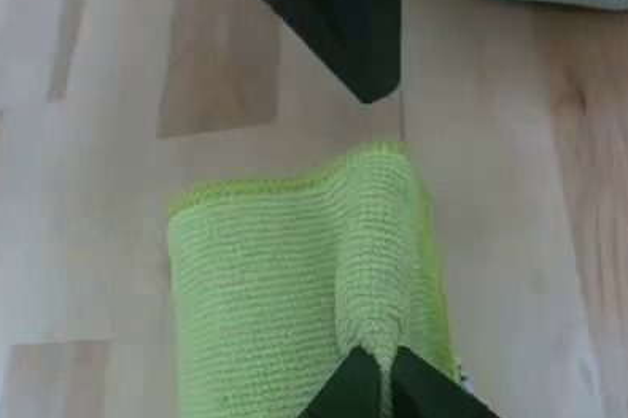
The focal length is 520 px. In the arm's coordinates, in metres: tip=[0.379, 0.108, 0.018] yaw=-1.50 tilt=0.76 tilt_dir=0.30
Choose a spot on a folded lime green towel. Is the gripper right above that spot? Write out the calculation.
Folded lime green towel: at (288, 307)
Going straight down, the gripper lands at: (388, 389)
Error right in the image ≈ -0.021 m
Error up in the image ≈ 0.017 m
Image right, in the arm's axes = (cos(yaw), sin(yaw)) = (cos(-1.50), sin(-1.50)) = (0.071, -0.997)
Image up, in the arm's axes = (-sin(yaw), cos(yaw)) = (0.997, 0.071)
Move = error right × image right + error up × image up = -0.021 × (0.071, -0.997) + 0.017 × (0.997, 0.071) = (0.015, 0.022) m
Target = tip + move = (0.379, 0.108) + (0.015, 0.022) = (0.394, 0.130) m
Length of the move = √(0.015² + 0.022²) = 0.027 m
Lined up (within 0.02 m)? 0.027 ≥ 0.02, so no
